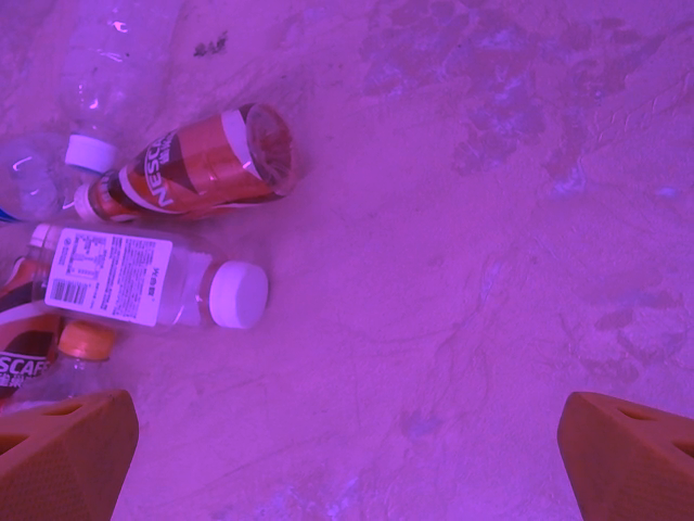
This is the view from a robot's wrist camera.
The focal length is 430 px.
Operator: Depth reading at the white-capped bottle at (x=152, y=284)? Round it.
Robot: Roughly 26 centimeters from the viewpoint.
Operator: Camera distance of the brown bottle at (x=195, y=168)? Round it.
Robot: About 24 centimeters from the camera.
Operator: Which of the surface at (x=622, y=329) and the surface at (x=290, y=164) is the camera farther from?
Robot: I'd go with the surface at (x=290, y=164).
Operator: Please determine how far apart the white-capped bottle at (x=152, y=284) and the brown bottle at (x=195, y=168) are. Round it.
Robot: It comes to 8 centimeters.
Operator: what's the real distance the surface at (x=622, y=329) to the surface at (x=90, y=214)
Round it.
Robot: Looks like 34 centimeters.
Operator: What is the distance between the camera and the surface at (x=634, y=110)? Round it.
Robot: 24 centimeters, roughly.
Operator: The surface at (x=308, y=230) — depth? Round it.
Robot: It's 28 centimeters away.
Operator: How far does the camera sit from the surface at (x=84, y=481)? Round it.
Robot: 8 centimeters from the camera.
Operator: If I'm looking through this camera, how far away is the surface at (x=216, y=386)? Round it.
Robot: It's about 28 centimeters away.
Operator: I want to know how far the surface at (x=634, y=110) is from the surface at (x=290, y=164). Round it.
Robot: roughly 20 centimeters
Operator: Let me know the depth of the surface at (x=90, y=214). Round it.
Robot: It's roughly 30 centimeters from the lens.
